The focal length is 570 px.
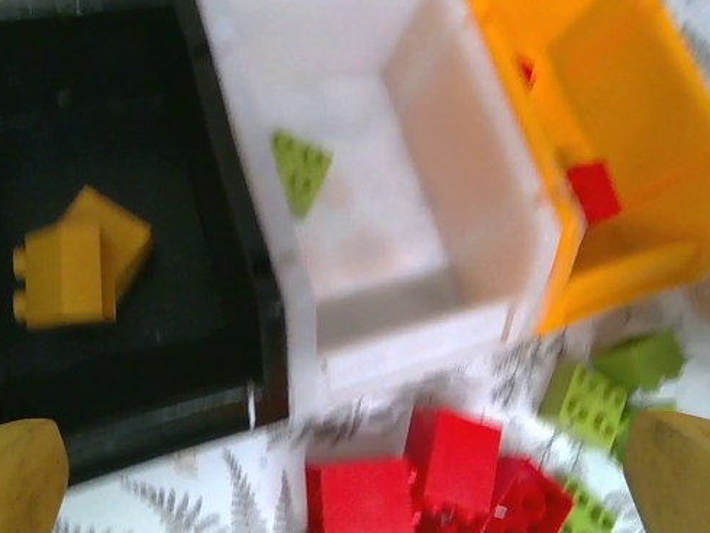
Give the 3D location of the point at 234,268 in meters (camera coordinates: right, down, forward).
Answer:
(-0.048, 0.001, 0.221)

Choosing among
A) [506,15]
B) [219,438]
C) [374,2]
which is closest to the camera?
[219,438]

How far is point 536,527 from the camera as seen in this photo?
263 mm

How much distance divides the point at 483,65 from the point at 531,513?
0.670 ft

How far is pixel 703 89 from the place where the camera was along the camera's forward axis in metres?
0.29

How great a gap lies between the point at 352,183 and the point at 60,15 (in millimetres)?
156

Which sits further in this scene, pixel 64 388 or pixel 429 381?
pixel 429 381

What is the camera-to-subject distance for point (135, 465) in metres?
0.21

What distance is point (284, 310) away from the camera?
0.20 metres

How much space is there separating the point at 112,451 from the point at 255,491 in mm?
72

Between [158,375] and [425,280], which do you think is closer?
[158,375]

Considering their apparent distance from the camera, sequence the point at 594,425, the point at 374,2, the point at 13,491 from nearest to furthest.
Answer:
the point at 13,491
the point at 374,2
the point at 594,425

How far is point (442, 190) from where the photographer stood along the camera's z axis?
29.6 centimetres

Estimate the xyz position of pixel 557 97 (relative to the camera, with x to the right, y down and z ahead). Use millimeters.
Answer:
(128, -107, 357)

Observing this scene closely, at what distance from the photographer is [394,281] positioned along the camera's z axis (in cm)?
29.4

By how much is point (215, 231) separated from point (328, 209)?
0.220 feet

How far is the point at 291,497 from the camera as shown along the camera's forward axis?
255mm

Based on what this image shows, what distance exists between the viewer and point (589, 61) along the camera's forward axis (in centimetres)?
34.0

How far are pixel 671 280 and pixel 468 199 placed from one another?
0.12 meters

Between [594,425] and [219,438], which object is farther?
[594,425]

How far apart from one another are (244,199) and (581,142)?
24.3cm

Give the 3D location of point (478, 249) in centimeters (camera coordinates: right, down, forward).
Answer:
(6.1, -0.8, 28.1)

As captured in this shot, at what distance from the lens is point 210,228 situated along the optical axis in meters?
0.26
